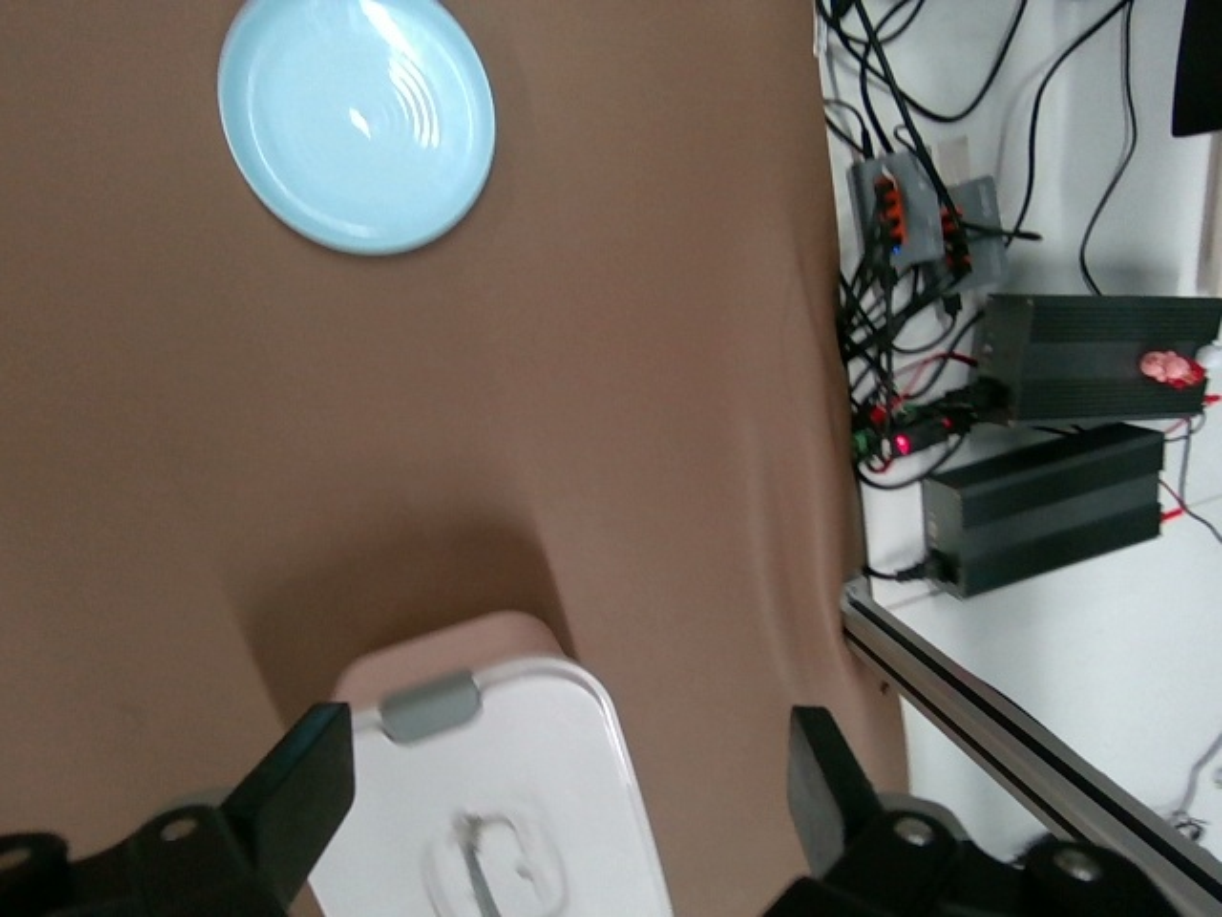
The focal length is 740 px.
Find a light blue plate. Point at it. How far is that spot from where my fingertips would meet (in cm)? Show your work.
Where the fingertips would meet: at (570, 746), depth ≈ 16.4 cm
Light blue plate: at (358, 119), depth ≈ 52.8 cm
Forward = object depth − fingertip depth = 52.8 − 16.4 = 36.4 cm
Right of the fingertips ≈ -17.6 cm
Down from the fingertips ≈ -31.2 cm
Distance = √(forward² + right² + down²) = √(36.4² + (-17.6)² + (-31.2)²) = 51.1 cm
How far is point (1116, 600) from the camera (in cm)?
86.1
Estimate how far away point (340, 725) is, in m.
0.14
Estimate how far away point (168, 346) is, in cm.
53.9
